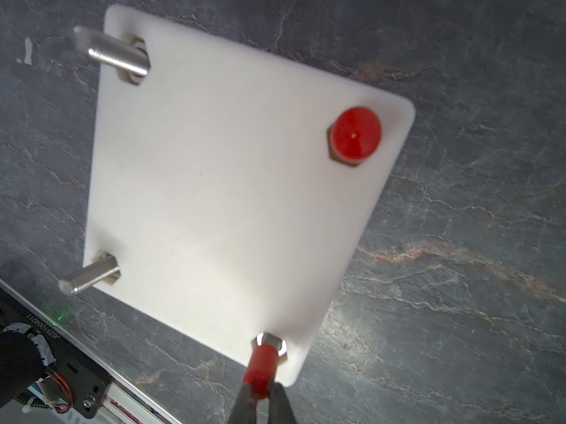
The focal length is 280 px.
Would a 6 centimeters slot accommodate the cream-white box widthwise? Format: JSON

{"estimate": false}

